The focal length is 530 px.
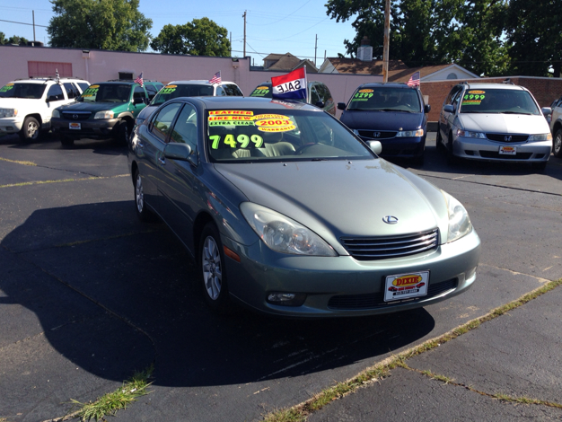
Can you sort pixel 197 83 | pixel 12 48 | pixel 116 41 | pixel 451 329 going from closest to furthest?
pixel 451 329
pixel 197 83
pixel 12 48
pixel 116 41

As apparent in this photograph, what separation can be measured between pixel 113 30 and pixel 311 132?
210 ft

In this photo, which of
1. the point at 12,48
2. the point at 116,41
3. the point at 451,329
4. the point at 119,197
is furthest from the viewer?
the point at 116,41

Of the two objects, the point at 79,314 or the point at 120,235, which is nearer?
the point at 79,314

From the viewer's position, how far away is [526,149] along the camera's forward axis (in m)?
10.4

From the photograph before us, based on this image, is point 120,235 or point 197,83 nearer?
point 120,235

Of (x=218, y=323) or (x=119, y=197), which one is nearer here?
(x=218, y=323)

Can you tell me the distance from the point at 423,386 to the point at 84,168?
8826 mm

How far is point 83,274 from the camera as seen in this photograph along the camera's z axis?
4.58m

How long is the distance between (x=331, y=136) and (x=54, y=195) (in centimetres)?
462

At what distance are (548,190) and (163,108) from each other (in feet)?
21.7

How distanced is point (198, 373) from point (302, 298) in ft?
2.45

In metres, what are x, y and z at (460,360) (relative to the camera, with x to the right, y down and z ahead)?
(1.11, 0.92, 3.28)

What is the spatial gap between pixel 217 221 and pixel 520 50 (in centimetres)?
4456

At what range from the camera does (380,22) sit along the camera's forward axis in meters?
48.9

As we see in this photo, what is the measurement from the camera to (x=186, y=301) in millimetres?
4085

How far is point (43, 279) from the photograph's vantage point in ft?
14.5

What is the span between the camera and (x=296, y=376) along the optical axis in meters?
3.08

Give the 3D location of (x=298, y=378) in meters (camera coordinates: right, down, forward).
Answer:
(0.10, 0.97, 3.06)

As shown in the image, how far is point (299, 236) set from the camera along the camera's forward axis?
3.26 m

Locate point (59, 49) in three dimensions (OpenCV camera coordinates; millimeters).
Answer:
(-12117, -8825, 28969)

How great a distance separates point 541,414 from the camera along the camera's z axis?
2.75m

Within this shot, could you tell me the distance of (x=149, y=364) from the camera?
10.3ft
